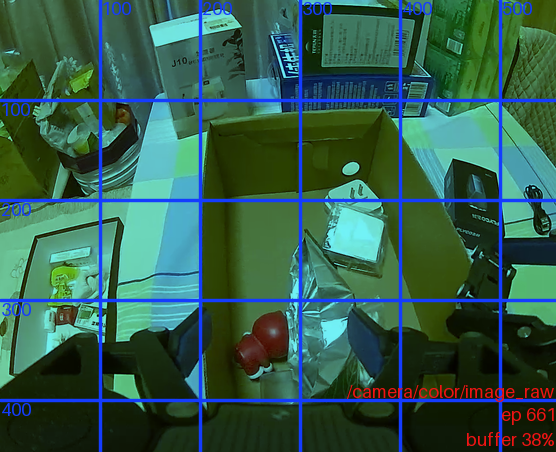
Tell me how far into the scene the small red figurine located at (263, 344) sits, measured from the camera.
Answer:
0.292 m.
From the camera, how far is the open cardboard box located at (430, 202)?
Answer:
0.290 m.
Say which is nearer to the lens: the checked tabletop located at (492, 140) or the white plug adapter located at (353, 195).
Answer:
The white plug adapter.
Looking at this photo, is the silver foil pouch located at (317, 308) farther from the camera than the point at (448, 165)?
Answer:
No.
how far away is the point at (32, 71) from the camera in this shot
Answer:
0.850 m.
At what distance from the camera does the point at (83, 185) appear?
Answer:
1.000 m.
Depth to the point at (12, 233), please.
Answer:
0.783 m.
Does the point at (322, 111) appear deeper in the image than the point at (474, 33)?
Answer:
No.
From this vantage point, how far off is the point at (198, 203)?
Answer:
0.449 m.
